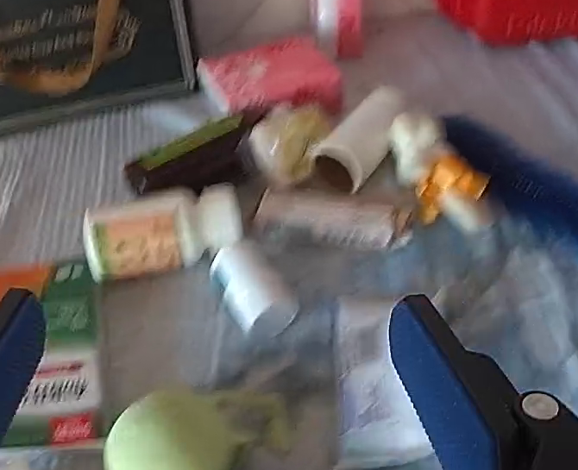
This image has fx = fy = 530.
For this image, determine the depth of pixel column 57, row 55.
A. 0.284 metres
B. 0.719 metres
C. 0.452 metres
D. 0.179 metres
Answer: C.
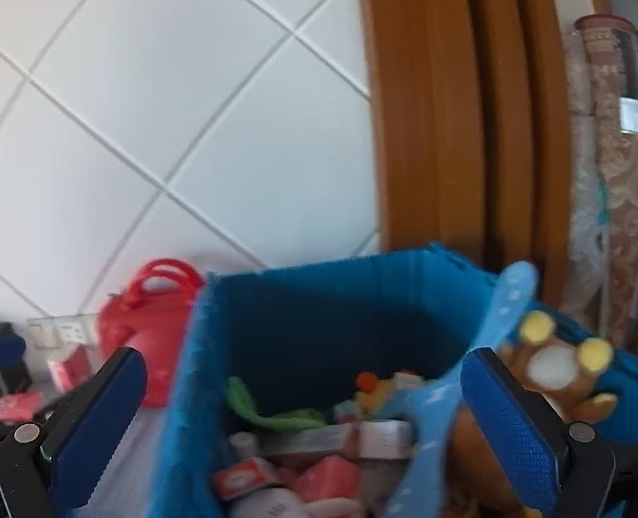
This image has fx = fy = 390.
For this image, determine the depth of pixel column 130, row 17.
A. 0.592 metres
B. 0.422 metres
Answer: A.
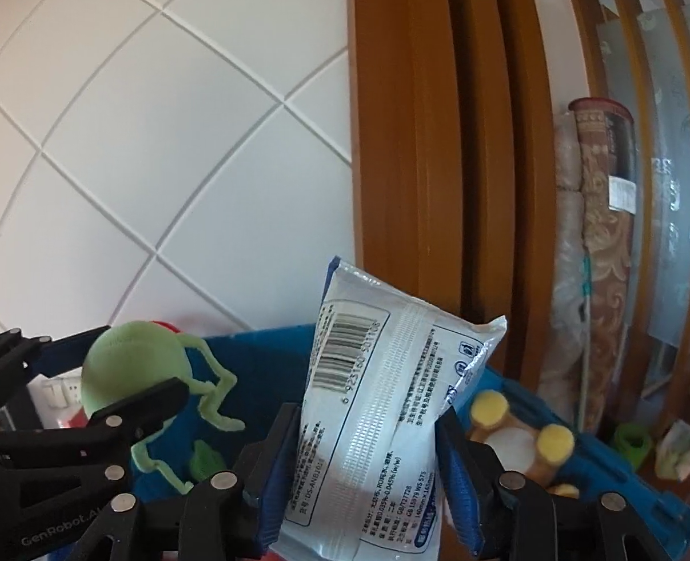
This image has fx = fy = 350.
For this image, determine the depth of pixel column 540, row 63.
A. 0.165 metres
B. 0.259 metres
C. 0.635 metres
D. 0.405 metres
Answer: C.
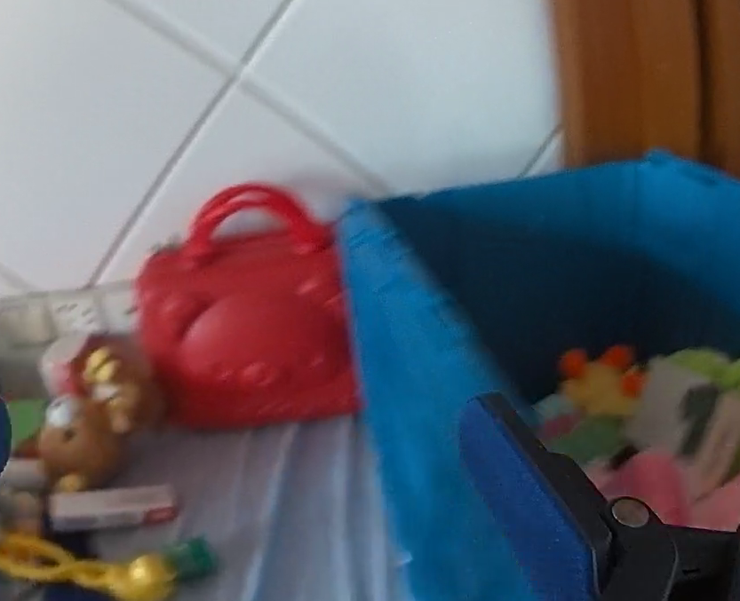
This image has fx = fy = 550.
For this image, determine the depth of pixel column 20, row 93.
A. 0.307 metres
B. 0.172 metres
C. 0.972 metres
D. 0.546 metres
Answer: D.
